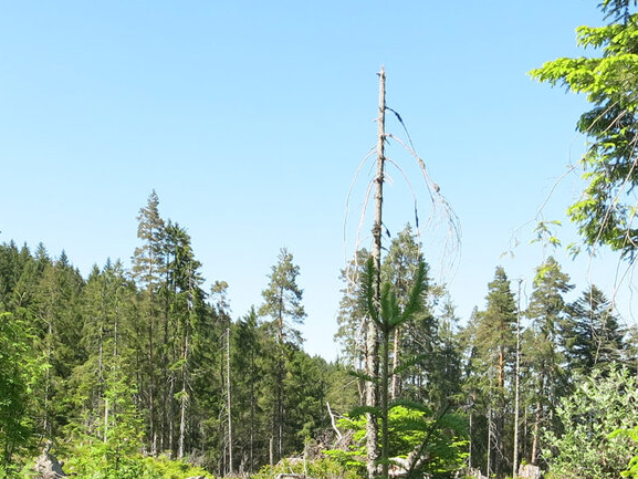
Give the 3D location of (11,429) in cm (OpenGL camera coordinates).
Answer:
(-421, -264, -1029)

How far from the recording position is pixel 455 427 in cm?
214

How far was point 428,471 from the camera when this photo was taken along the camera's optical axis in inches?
95.5

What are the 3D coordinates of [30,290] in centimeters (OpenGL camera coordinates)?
(-1918, -356, -5081)

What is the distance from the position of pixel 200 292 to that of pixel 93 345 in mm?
8248

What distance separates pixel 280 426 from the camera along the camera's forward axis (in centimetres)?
4762

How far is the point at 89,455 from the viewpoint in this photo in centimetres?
1178

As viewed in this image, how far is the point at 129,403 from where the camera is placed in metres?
13.9

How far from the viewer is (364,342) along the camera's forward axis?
984cm

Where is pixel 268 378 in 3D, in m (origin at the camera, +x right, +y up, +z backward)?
(-3.24, -9.10, -48.02)

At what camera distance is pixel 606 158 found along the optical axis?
8792mm

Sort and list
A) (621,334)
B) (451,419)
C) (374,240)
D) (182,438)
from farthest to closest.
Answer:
1. (182,438)
2. (374,240)
3. (621,334)
4. (451,419)

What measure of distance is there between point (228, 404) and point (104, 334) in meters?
9.16

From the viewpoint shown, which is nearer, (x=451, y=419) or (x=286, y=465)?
(x=451, y=419)

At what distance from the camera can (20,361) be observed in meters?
10.7

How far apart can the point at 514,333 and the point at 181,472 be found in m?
29.8

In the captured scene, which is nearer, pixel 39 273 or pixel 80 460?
pixel 80 460

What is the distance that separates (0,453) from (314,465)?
300 inches

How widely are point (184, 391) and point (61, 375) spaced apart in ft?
34.0

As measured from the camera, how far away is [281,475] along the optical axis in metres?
12.2

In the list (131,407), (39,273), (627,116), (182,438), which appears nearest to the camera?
(627,116)

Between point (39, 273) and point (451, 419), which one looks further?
point (39, 273)

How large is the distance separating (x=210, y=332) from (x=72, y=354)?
331 inches
